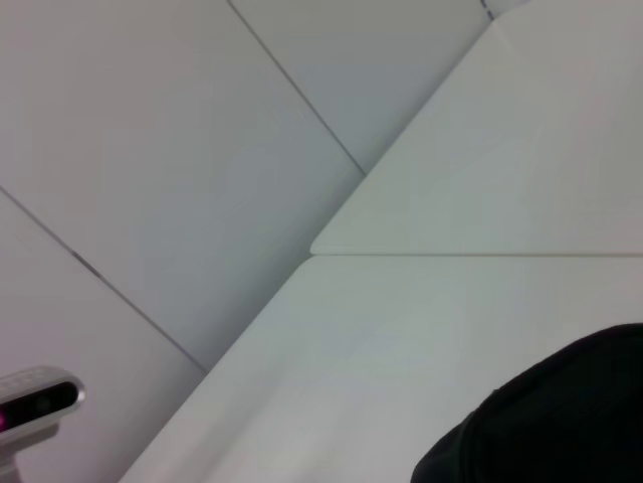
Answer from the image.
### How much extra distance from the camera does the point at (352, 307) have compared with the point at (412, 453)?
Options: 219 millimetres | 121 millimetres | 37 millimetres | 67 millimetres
219 millimetres

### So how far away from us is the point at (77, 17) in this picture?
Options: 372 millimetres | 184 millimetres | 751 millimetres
751 millimetres

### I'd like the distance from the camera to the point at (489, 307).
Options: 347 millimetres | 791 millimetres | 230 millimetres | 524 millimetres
524 millimetres

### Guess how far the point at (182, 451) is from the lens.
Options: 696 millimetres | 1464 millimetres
696 millimetres

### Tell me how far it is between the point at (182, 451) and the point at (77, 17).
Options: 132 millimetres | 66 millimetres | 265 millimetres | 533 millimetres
533 millimetres

